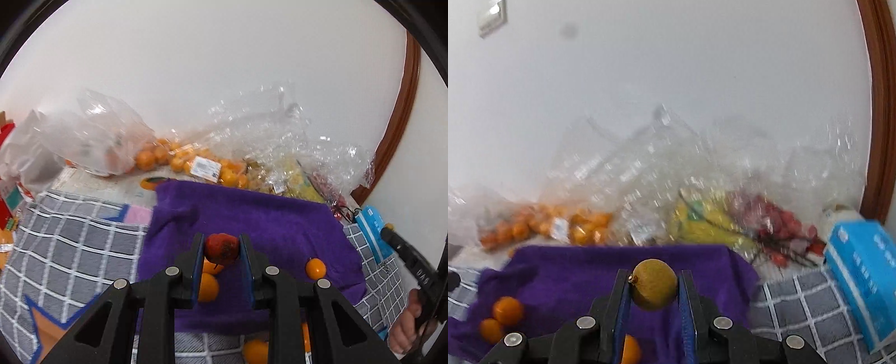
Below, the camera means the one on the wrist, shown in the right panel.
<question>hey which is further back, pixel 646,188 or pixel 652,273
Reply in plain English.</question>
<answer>Pixel 646,188 is further.</answer>
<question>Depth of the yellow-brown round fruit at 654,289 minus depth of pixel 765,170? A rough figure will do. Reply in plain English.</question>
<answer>Roughly -0.28m.</answer>
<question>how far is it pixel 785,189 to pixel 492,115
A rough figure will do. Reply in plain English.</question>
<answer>Estimated: 0.60m.</answer>
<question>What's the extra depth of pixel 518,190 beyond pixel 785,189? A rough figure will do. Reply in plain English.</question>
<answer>It's 0.11m deeper.</answer>
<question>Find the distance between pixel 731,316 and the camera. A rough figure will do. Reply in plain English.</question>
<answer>About 0.19m from the camera.</answer>
